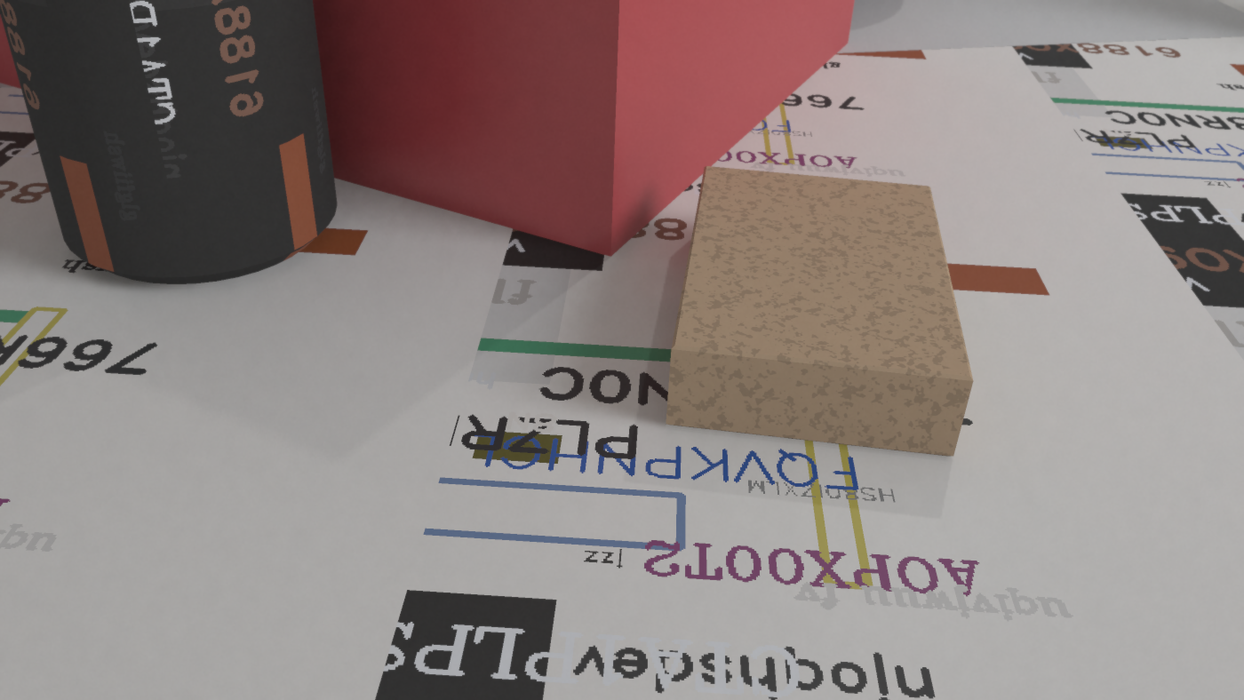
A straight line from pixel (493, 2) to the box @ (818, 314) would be 14.3 centimetres long.
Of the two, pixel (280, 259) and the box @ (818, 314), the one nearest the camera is the box @ (818, 314).
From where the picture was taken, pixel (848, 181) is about 36.3 centimetres away.
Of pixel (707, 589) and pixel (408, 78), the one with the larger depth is pixel (408, 78).
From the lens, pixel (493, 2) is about 34.0 centimetres away.
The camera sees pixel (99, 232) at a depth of 32.9 centimetres.
